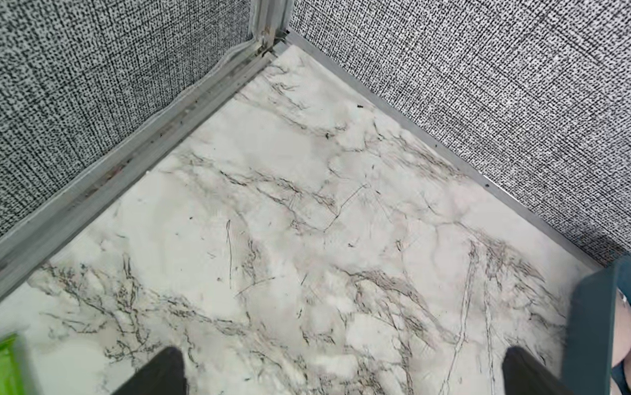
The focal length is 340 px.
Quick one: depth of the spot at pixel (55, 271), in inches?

11.1 in.

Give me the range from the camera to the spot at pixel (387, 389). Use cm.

31.1 cm.

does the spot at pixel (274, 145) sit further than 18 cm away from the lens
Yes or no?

Yes.

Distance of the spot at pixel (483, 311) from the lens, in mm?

366 mm.

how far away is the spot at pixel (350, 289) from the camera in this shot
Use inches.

13.3 in.

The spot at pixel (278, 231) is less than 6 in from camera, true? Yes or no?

No.

